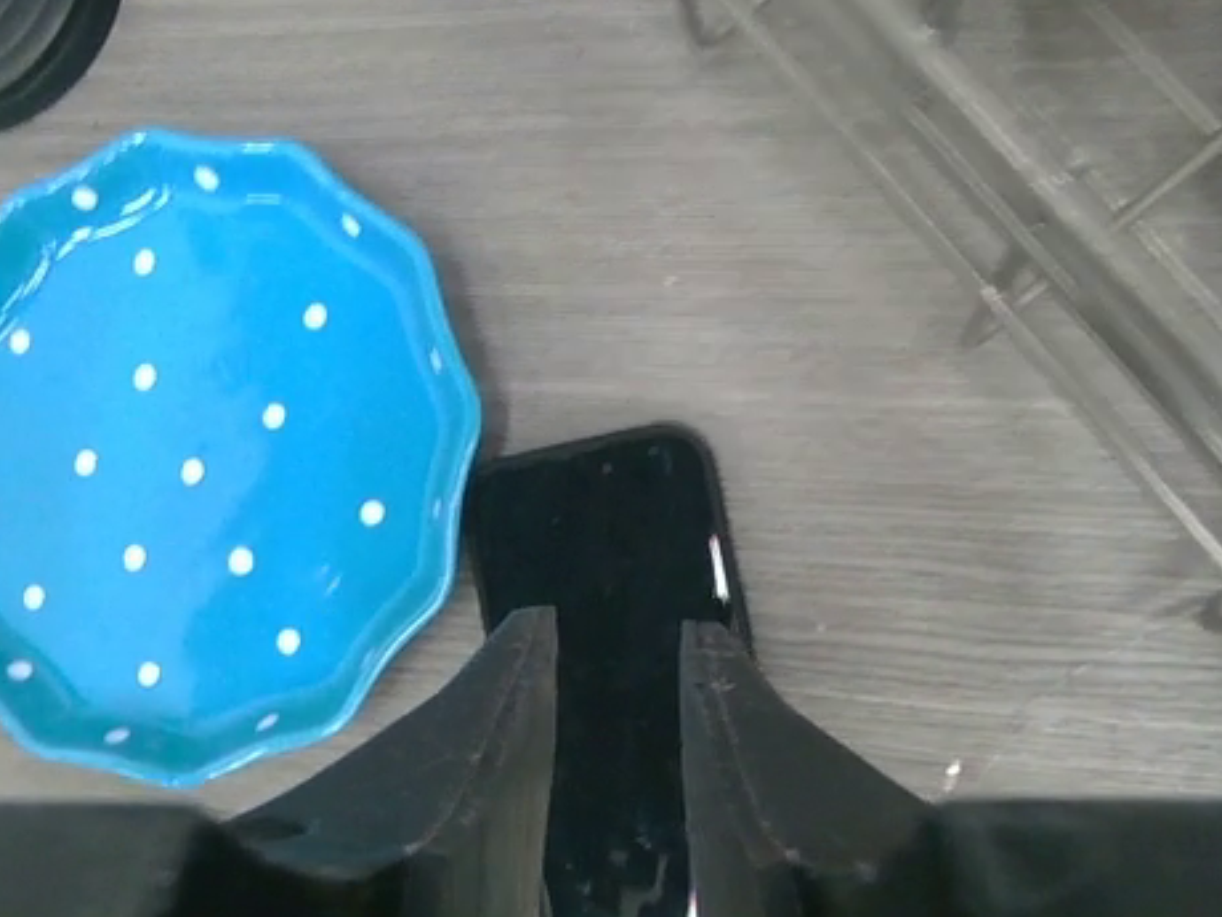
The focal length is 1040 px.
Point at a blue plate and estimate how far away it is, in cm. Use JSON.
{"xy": [189, 423], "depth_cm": 32.4}
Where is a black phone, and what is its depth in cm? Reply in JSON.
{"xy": [604, 530], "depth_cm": 30.0}
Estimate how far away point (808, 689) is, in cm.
29.5
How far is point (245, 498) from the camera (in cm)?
31.9
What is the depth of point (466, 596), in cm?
31.6
